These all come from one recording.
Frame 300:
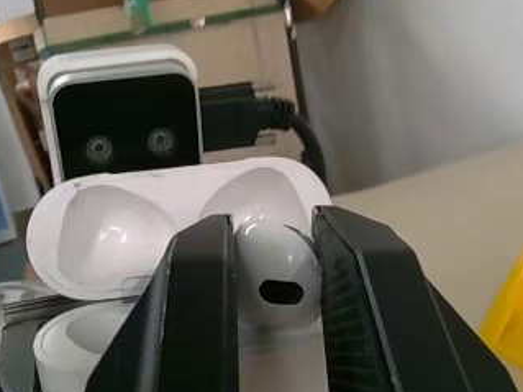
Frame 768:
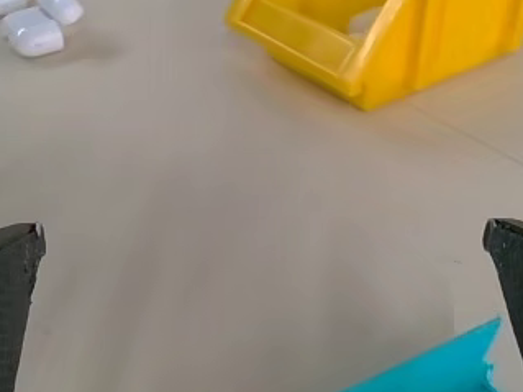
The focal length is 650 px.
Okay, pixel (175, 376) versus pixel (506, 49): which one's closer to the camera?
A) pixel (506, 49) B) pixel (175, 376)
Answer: B)
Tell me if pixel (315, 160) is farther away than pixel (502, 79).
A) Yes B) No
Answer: B)
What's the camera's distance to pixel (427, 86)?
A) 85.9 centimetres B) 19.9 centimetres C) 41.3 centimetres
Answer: C)
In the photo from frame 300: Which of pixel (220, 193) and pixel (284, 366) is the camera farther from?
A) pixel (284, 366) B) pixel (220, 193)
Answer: B)
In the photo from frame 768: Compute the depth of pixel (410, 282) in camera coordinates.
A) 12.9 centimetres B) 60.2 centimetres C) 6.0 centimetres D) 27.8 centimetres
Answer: D)
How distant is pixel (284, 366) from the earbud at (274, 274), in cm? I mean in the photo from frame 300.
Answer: 1.8 centimetres
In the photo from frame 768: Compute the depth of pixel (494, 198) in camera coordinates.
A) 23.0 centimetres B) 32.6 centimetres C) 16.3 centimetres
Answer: B)
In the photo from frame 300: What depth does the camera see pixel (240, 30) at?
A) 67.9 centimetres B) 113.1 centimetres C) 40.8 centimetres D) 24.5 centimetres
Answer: B)
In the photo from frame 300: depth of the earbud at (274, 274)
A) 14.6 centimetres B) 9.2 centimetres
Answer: B)
